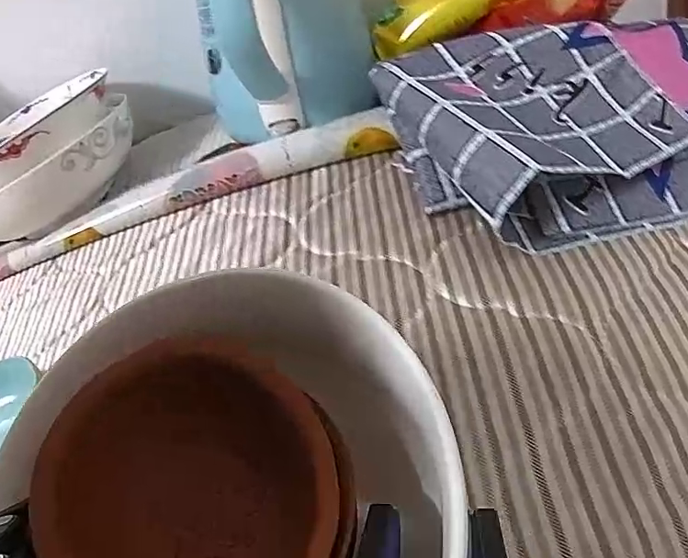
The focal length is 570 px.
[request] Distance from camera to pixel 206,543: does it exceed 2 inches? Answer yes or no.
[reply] Yes.
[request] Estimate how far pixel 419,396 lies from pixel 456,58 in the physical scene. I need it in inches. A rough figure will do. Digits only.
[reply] 13
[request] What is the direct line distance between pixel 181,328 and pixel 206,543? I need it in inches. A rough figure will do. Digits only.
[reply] 2
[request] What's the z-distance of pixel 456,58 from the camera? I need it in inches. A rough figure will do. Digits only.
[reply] 15
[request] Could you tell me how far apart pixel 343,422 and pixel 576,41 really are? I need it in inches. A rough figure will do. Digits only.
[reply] 13
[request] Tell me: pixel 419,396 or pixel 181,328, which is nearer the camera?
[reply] pixel 419,396
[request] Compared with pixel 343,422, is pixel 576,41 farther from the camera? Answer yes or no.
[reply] Yes.
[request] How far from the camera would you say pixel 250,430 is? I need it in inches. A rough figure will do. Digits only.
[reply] 5
